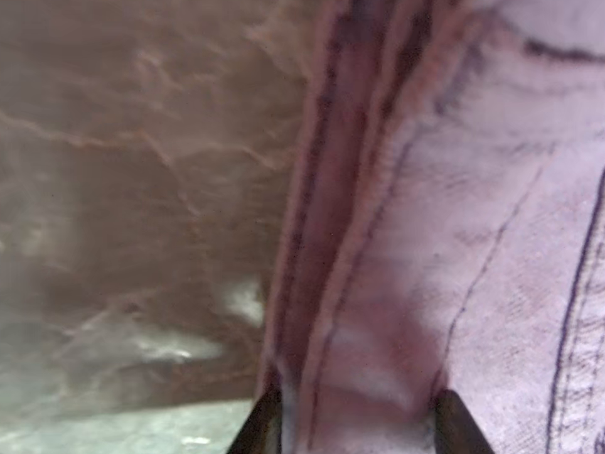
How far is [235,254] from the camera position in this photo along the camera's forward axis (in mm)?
88

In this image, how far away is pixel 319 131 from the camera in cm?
7.6

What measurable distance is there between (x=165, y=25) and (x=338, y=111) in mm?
30

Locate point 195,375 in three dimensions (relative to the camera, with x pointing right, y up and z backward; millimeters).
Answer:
(-22, -29, -100)

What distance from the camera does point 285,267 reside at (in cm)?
8.5

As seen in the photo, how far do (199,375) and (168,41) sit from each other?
0.216ft

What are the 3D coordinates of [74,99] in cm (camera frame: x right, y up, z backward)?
(-3.4, 1.9, -6.9)

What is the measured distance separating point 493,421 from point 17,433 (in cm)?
10.5

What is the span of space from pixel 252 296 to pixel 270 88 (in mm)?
42

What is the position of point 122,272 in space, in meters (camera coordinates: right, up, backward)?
(-0.032, -0.007, -0.084)

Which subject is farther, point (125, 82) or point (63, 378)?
point (63, 378)

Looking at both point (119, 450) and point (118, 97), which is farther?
point (119, 450)

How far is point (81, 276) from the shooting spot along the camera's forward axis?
83 millimetres

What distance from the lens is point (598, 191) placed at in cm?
8.2

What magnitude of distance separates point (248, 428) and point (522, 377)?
6.7cm

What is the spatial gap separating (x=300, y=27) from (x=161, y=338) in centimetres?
6.4

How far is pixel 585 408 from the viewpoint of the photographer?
114 mm

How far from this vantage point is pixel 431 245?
0.08 meters

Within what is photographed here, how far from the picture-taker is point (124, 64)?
0.07m

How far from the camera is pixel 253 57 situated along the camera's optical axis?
7.1 cm

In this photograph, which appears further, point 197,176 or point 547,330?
point 547,330
